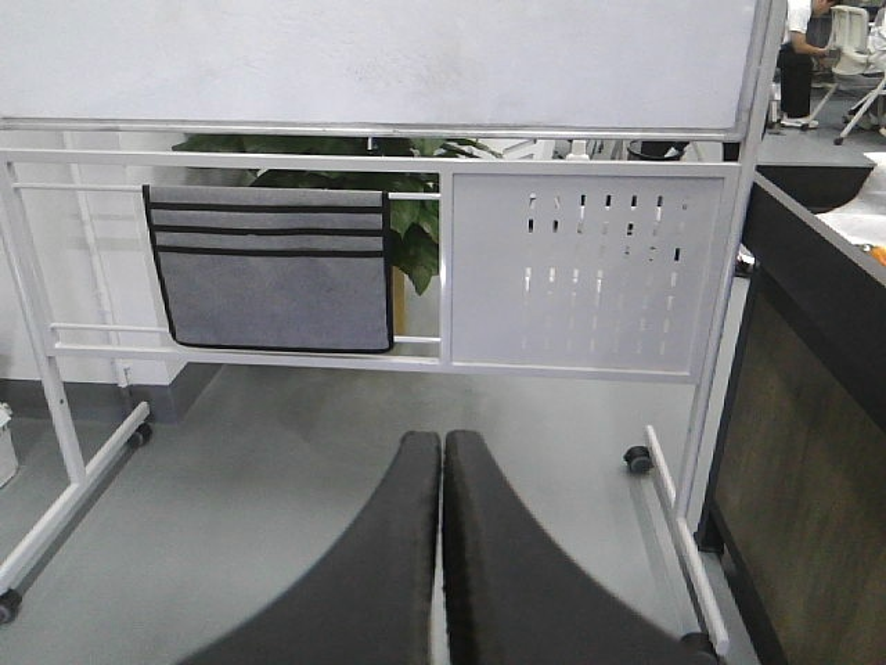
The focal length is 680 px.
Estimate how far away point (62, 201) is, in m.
1.50
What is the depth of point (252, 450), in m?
1.66
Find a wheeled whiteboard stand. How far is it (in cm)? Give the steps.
Location: (607, 273)
Endpoints: (28, 327), (721, 327)
Apparent span = 721 - 28 = 693 px
True span ≈ 120.9 cm
Depth = focal length × true span / apparent span = 680 × 120.9 / 693 = 118.6 cm
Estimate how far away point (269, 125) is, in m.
1.06
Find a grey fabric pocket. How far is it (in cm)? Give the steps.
Location: (266, 269)
Endpoints: (157, 267), (389, 271)
Apparent span = √((389 - 157)² + (271 - 267)²) = 232 px
True span ≈ 39.9 cm
Depth = focal length × true span / apparent span = 680 × 39.9 / 232 = 116.9 cm
